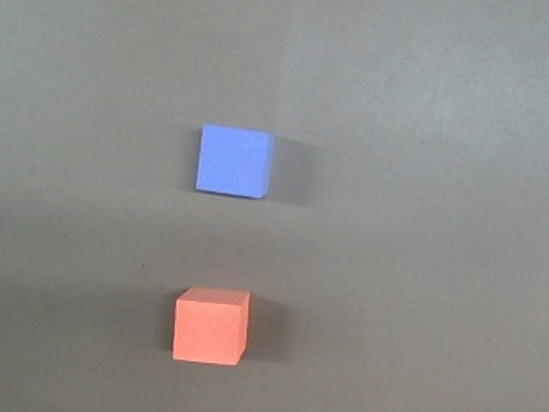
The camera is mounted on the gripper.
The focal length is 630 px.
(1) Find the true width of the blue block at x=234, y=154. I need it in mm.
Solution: 66
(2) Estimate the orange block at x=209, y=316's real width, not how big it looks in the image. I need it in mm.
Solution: 67
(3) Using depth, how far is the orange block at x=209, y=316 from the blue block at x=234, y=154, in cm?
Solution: 15.5
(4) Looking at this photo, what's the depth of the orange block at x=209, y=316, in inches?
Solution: 23.7
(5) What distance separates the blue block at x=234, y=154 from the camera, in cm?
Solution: 57.8
